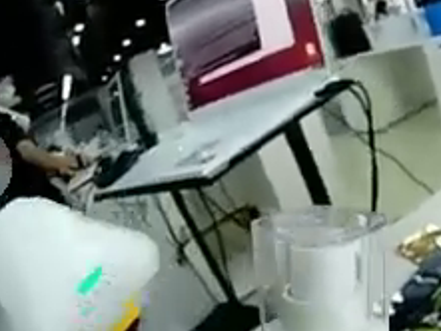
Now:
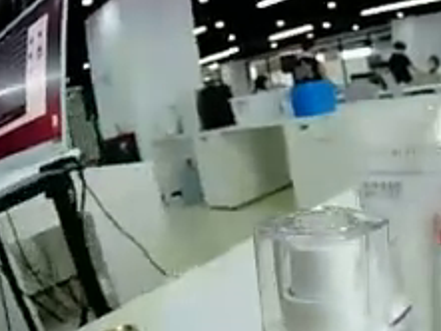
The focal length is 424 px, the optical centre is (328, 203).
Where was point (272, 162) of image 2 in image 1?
[409, 84]
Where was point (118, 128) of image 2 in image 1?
hidden
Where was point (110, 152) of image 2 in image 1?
hidden
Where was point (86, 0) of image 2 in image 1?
out of view
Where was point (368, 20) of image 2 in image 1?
out of view
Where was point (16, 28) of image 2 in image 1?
out of view
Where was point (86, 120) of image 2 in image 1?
hidden
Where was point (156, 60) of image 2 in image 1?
out of view
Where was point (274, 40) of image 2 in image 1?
out of view
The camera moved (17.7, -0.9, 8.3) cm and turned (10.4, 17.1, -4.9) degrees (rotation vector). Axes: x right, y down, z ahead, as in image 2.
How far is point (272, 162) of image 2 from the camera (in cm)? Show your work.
Match in image 1: (409, 84)
Lens distortion: too large to triangulate
Estimated depth ≈ 389.2 cm
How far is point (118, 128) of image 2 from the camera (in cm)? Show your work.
Match in image 1: hidden, so can't triangulate
Estimated depth ≈ 428.1 cm
